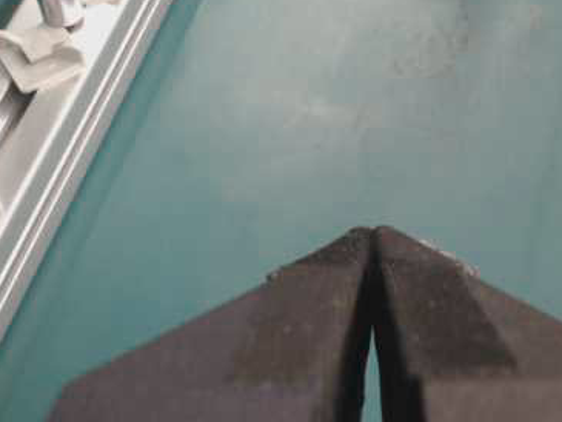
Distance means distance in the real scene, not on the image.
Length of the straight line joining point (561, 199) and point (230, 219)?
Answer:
9.6 centimetres.
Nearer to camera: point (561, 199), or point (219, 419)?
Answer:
Point (219, 419).
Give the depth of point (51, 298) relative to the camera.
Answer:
26.4 centimetres.
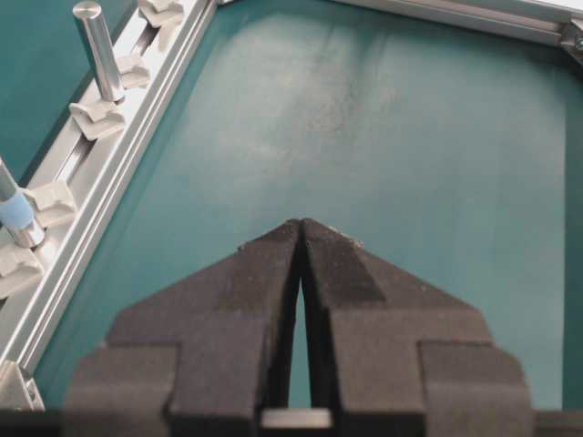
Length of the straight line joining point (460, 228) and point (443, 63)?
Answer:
11.1 centimetres.
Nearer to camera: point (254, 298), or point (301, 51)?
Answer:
Point (254, 298).
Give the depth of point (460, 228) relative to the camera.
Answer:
27.8 centimetres.
